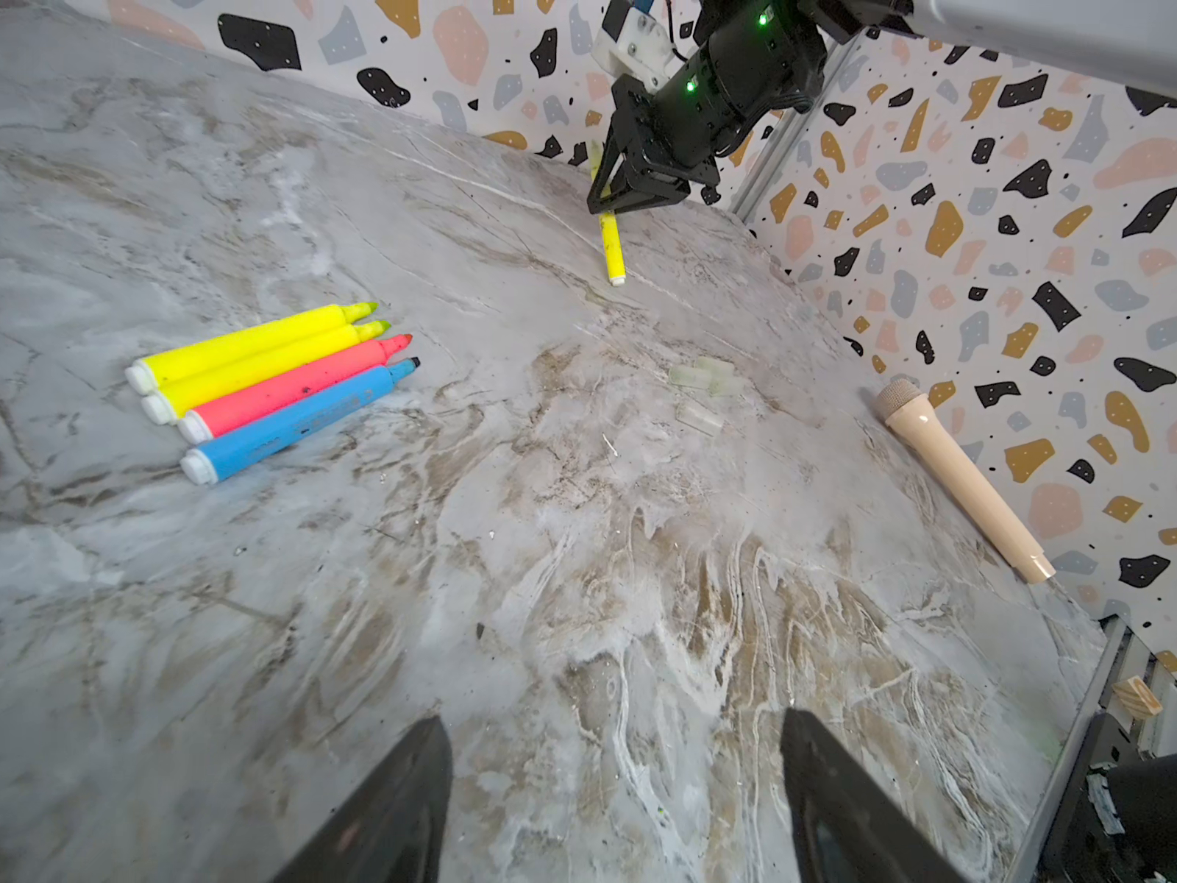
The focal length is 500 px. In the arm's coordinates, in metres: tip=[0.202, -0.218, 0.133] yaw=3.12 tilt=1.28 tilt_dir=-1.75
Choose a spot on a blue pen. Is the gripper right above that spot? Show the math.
Blue pen: at (219, 458)
Going straight down, the gripper lands at: (454, 860)
Offset right in the picture ≈ -0.126 m
Offset up in the picture ≈ 0.115 m
Picture right, in the arm's axes = (cos(yaw), sin(yaw)) = (cos(3.12), sin(3.12)) = (-1.000, 0.022)
Picture up, in the arm's axes = (-sin(yaw), cos(yaw)) = (-0.022, -1.000)
Move = offset right * picture right + offset up * picture up = -0.126 * (-1.000, 0.022) + 0.115 * (-0.022, -1.000) = (0.123, -0.118) m
New position = tip + move = (0.202, -0.218) + (0.123, -0.118) = (0.325, -0.336) m
Distance to move = sqrt(0.123^2 + (-0.118)^2) = 0.170 m
Lined up (within 0.02 m)? 0.170 >= 0.02, so no
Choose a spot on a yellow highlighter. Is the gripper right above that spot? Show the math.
Yellow highlighter: at (160, 369)
Going straight down, the gripper lands at: (454, 860)
Offset right in the picture ≈ -0.162 m
Offset up in the picture ≈ 0.148 m
Picture right, in the arm's axes = (cos(yaw), sin(yaw)) = (cos(3.12), sin(3.12)) = (-1.000, 0.022)
Picture up, in the arm's axes = (-sin(yaw), cos(yaw)) = (-0.022, -1.000)
Move = offset right * picture right + offset up * picture up = -0.162 * (-1.000, 0.022) + 0.148 * (-0.022, -1.000) = (0.159, -0.152) m
New position = tip + move = (0.202, -0.218) + (0.159, -0.152) = (0.361, -0.370) m
Distance to move = sqrt(0.159^2 + (-0.152)^2) = 0.220 m
Lined up (within 0.02 m)? 0.220 >= 0.02, so no
